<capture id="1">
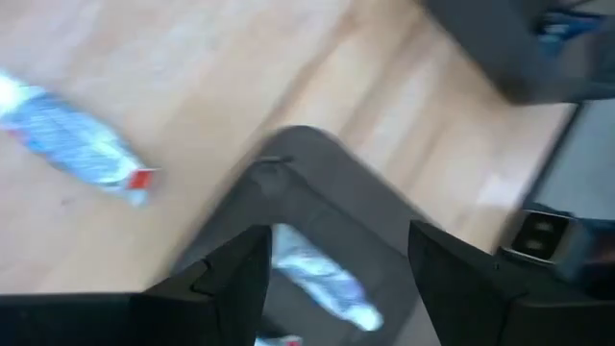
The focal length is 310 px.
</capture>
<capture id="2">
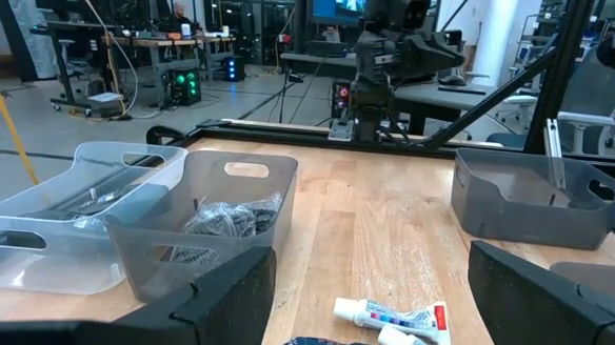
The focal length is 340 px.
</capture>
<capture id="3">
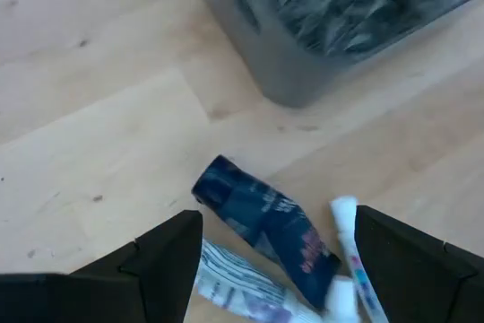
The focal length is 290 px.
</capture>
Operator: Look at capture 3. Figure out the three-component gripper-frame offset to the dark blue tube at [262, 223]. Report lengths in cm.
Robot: left by 0.4, then down by 3.4, then forward by 5.0
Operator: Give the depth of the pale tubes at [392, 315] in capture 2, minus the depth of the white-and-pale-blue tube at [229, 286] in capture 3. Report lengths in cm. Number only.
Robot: 13.2
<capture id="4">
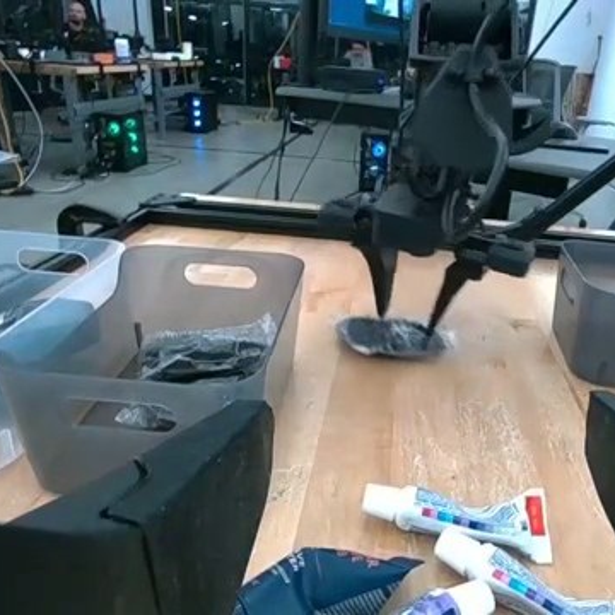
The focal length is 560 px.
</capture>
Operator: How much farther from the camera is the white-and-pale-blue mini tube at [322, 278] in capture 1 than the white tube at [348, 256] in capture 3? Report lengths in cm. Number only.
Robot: 3.3
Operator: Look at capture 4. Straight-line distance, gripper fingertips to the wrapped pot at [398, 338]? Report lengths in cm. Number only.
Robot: 37.9
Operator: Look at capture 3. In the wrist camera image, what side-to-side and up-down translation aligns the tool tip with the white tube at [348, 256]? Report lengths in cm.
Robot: right by 5.0, then down by 5.9
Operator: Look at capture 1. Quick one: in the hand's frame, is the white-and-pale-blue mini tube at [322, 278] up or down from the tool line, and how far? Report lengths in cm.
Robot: down by 8.3
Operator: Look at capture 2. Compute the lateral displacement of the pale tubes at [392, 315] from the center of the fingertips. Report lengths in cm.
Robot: right by 3.5
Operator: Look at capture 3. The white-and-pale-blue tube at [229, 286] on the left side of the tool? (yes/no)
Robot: yes
